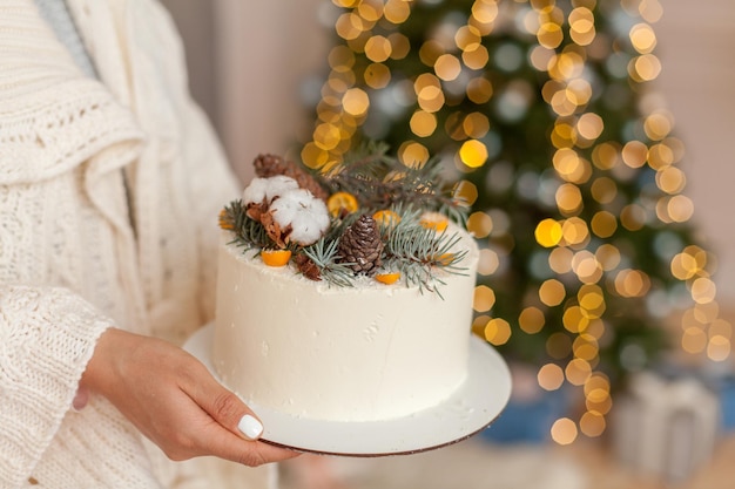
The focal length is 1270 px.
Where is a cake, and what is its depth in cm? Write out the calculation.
Location: (344, 293)
Endpoints: (217, 279), (471, 307)
Apparent size = sqrt((471 - 217)**2 + (307 - 279)**2) = 256 px
Physical size ~ 18.5 cm
Depth = focal length * physical size / apparent size = 1270 * 18.5 / 256 = 91.8 cm
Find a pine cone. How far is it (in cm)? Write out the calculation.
Location: (289, 170)
Endpoints: (255, 158), (328, 194)
Apparent size = sqrt((328 - 255)**2 + (194 - 158)**2) = 81 px
Physical size ~ 6.2 cm
Depth = focal length * physical size / apparent size = 1270 * 6.2 / 81 = 97.2 cm
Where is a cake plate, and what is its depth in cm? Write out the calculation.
Location: (396, 429)
Endpoints: (189, 352), (501, 411)
Apparent size = sqrt((501 - 189)**2 + (411 - 352)**2) = 318 px
Physical size ~ 23.2 cm
Depth = focal length * physical size / apparent size = 1270 * 23.2 / 318 = 92.7 cm
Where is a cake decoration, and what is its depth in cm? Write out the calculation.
Location: (351, 219)
Endpoints: (224, 208), (462, 224)
Apparent size = sqrt((462 - 224)**2 + (224 - 208)**2) = 239 px
Physical size ~ 17.2 cm
Depth = focal length * physical size / apparent size = 1270 * 17.2 / 239 = 91.4 cm
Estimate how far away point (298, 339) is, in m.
0.909
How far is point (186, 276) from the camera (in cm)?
113.7
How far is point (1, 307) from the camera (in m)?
0.917
